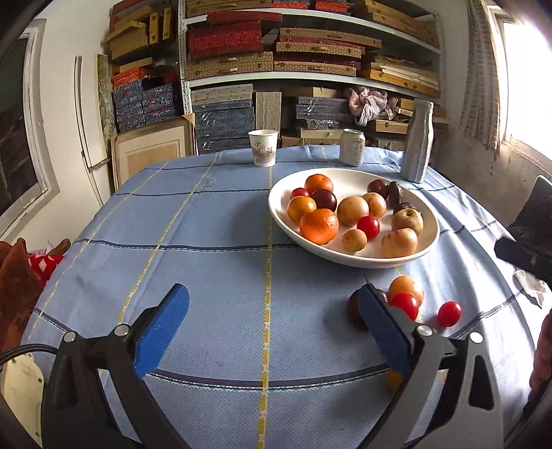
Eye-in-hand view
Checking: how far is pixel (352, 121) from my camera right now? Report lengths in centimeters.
121.2
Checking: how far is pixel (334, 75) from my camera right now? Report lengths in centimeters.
102.8
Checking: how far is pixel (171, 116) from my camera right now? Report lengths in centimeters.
116.3
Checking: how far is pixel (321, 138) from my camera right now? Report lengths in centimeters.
126.2
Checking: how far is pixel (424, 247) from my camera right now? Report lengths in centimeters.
20.8
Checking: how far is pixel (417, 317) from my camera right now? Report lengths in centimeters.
16.3
